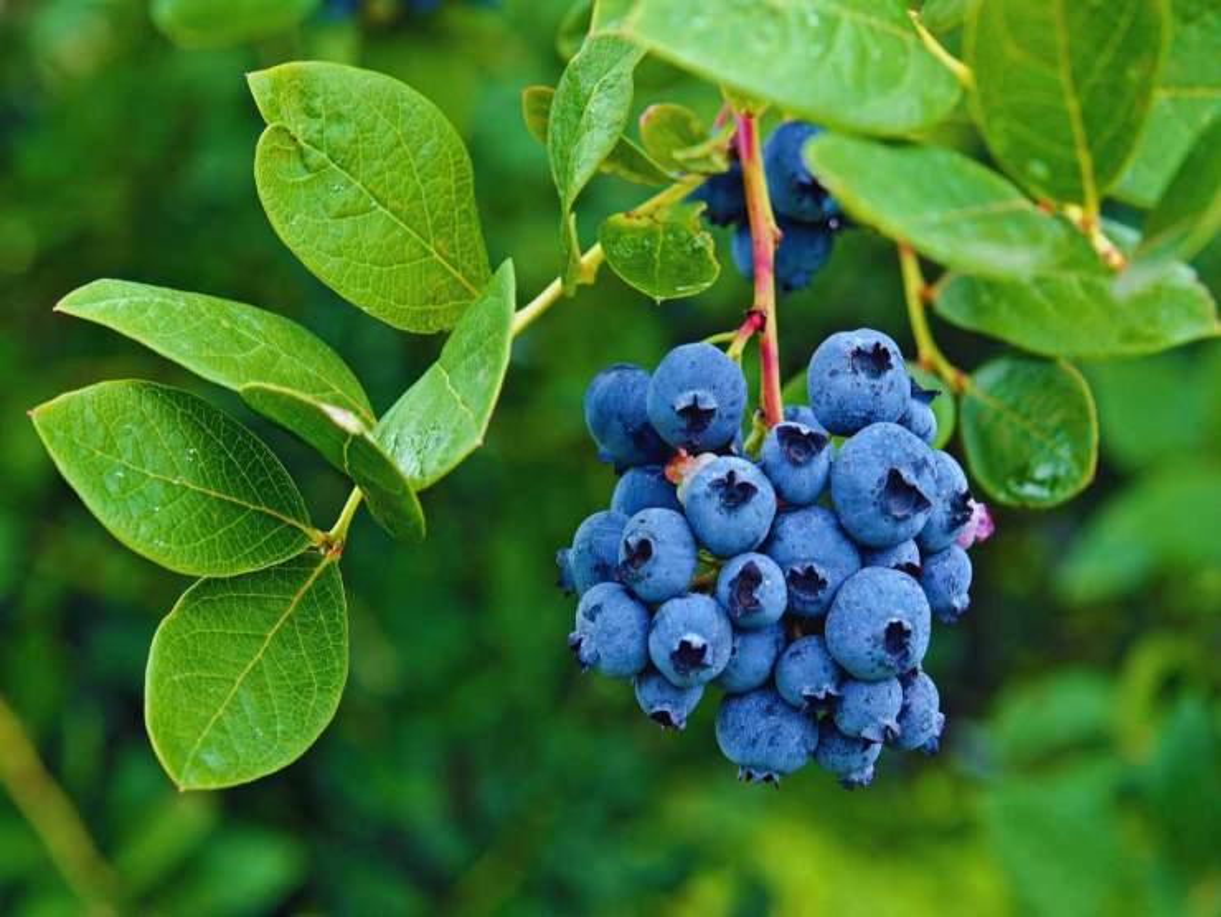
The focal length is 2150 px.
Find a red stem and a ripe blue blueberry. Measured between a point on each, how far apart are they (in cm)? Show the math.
Red stem: pixel (761, 261), depth ≈ 29.1 cm
Ripe blue blueberry: pixel (883, 485), depth ≈ 27.1 cm
Difference in the image plane ≈ 3.3 cm
Depth difference = 29.1 - 27.1 = 2.0 cm
Straight-line distance = sqrt(difference in the image plane^2 + depth difference^2) = sqrt(3.3^2 + 2.0^2) = 3.9 cm
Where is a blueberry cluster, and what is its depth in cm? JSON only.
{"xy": [776, 554], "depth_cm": 27.7}
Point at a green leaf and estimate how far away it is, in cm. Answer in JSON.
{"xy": [231, 350], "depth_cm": 27.4}
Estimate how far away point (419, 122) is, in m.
0.296
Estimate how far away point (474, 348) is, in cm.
26.5
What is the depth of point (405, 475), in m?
0.263
